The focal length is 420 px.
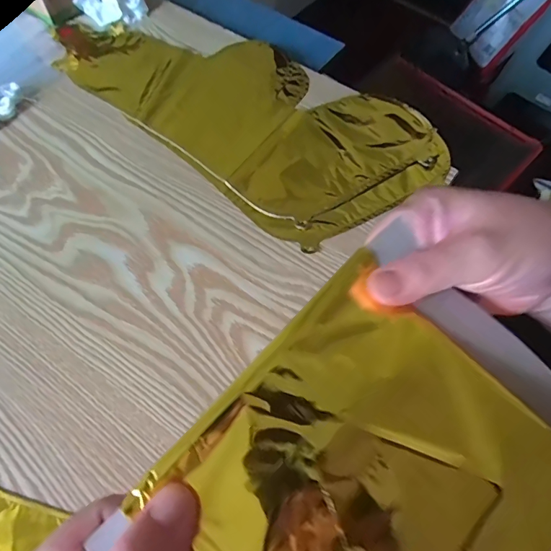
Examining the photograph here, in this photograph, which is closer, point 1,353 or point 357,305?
point 357,305

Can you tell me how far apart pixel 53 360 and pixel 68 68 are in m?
0.345

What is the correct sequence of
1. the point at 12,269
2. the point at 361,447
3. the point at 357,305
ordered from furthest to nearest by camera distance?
the point at 12,269 > the point at 357,305 > the point at 361,447

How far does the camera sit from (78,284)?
35.7 centimetres

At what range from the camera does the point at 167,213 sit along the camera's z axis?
396 mm

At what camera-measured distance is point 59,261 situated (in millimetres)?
368

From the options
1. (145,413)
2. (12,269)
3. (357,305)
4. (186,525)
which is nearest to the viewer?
(186,525)

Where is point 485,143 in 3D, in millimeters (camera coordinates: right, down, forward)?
(469, -296, 945)

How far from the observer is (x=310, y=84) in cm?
48.8

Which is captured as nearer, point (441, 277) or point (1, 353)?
point (441, 277)

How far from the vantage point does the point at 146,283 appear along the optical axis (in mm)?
359

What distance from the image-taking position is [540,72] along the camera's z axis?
1531 millimetres

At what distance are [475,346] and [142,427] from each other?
9.01 inches

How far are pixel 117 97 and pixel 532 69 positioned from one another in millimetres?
1664

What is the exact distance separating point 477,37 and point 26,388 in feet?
6.471

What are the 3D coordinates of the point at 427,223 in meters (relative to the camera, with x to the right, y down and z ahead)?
(0.077, -0.026, 0.214)

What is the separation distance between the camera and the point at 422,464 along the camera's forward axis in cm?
17.9

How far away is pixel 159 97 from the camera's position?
472 mm

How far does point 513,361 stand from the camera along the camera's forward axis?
0.210 meters

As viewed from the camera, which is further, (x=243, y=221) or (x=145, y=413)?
(x=243, y=221)

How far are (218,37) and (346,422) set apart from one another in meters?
0.507

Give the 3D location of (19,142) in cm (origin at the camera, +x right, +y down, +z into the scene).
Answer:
(-26.3, -13.7, 43.4)

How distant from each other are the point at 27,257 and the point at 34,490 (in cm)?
18.9
